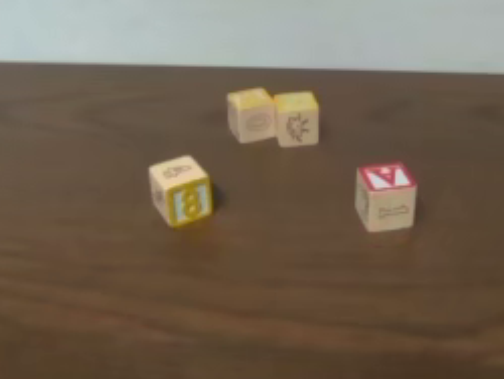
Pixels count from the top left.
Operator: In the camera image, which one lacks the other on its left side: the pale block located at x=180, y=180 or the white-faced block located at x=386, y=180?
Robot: the pale block
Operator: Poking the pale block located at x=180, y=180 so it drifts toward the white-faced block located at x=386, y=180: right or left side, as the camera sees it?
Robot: left
